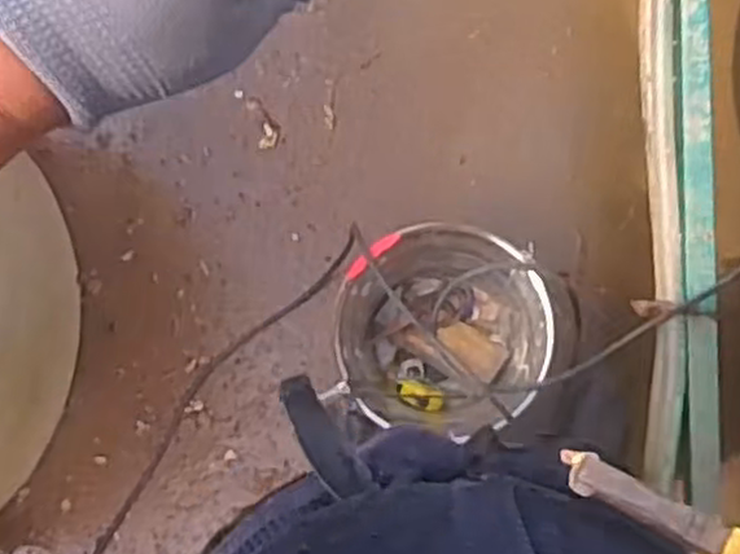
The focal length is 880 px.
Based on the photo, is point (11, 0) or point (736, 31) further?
point (736, 31)

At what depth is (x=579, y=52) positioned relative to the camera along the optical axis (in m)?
1.566

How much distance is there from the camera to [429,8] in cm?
155.3

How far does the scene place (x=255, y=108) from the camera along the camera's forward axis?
1582 mm

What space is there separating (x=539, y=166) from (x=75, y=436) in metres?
0.947

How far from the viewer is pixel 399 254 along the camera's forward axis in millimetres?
1369

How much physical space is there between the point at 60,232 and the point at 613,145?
968 mm

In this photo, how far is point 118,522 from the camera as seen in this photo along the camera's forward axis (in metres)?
1.527

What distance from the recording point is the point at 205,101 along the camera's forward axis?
5.146ft

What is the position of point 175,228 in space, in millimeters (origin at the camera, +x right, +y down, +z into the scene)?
(-347, -87, 1570)

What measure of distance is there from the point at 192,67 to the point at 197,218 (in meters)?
1.347

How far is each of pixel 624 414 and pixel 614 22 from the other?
67.9 centimetres

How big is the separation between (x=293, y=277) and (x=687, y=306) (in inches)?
26.20

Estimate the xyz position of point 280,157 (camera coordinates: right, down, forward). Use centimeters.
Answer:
(-16.0, -21.5, 157.7)

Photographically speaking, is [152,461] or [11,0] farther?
[152,461]

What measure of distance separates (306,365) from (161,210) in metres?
0.384

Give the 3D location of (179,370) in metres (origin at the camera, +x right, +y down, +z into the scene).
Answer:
(-0.336, 0.165, 1.551)

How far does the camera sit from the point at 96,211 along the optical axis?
1.579 metres

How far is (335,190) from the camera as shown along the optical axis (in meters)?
1.576

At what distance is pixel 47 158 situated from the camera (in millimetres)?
1589
